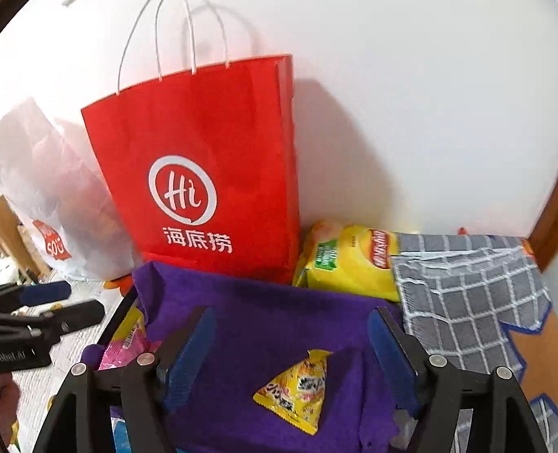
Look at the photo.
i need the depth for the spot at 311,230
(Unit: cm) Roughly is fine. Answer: In camera coordinates, the spot at 311,230 has a depth of 35cm.
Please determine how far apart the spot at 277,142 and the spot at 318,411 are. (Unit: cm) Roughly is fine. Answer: The spot at 277,142 and the spot at 318,411 are 24cm apart.
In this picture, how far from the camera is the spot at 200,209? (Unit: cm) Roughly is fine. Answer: The spot at 200,209 is at a depth of 25cm.
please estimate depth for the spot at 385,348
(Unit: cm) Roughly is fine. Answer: The estimated depth of the spot at 385,348 from the camera is 8cm.
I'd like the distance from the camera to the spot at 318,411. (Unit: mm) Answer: The range from the camera to the spot at 318,411 is 185mm.
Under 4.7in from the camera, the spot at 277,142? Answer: No
